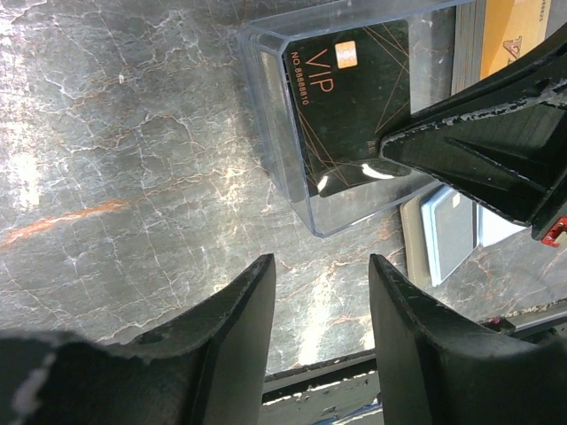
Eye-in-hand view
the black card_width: 5.8 centimetres
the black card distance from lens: 17.2 centimetres
